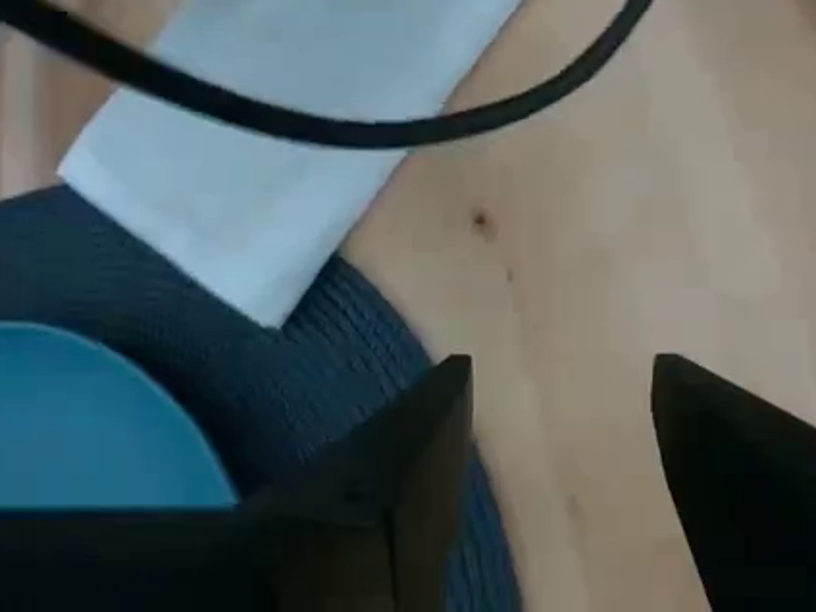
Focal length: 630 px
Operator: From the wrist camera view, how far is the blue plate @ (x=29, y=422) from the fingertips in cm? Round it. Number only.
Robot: 24
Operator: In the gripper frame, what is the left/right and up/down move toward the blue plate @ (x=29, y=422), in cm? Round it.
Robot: left by 19, then down by 8
